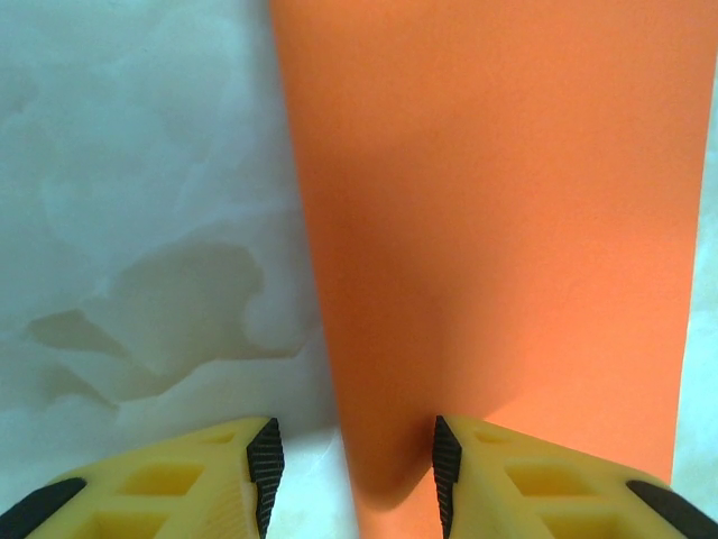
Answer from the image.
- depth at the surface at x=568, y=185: 92 mm
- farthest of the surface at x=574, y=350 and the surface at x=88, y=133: The surface at x=574, y=350
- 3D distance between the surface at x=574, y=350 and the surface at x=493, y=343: 24 mm
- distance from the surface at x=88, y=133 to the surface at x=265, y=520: 80 mm
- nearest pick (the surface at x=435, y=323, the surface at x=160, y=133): The surface at x=160, y=133
